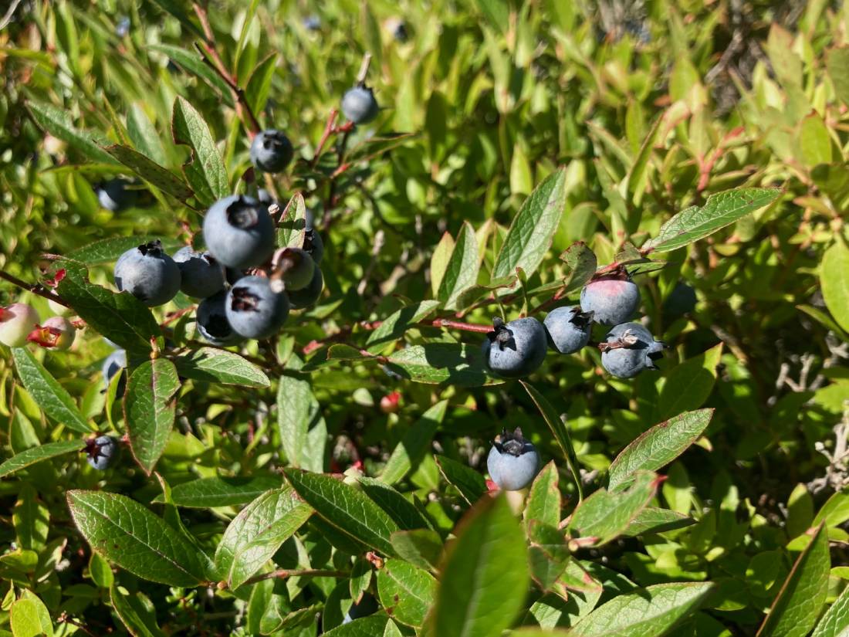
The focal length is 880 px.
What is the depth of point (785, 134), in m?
0.163
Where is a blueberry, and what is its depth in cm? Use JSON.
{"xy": [239, 232], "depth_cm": 9.6}
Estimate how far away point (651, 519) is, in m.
0.109
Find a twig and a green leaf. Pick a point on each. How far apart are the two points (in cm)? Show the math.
Twig: at (293, 574), depth: about 12.2 cm
Green leaf: at (135, 537), depth: about 11.5 cm
Difference in the image plane: about 2.1 cm
Depth difference = 12.2 - 11.5 = 0.7 cm
Straight-line distance = sqrt(difference in the image plane^2 + depth difference^2) = sqrt(2.1^2 + 0.7^2) = 2.2 cm
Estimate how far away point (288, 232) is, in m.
0.116
